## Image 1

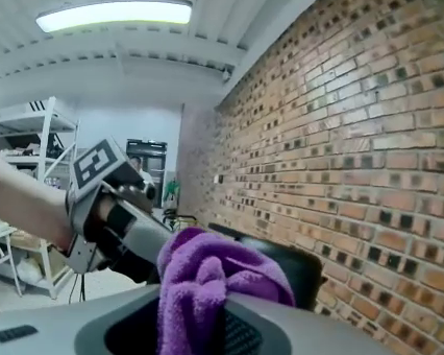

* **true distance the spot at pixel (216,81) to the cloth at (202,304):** 95.3 in
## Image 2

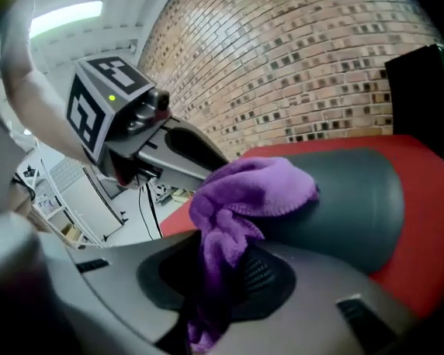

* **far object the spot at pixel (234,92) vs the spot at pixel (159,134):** the spot at pixel (234,92)
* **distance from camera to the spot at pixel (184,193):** 73.1 in
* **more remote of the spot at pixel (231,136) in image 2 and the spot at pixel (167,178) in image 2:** the spot at pixel (231,136) in image 2
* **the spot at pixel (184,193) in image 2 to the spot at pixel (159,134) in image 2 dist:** 73.0 in
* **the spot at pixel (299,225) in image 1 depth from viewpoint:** 30.1 in
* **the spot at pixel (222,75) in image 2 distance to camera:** 27.4 in
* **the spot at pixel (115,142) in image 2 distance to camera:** 2.9 in
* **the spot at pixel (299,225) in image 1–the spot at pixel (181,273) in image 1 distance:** 32.4 in
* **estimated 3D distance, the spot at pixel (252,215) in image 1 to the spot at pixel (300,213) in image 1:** 17.0 in
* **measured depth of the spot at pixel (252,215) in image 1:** 45.6 in
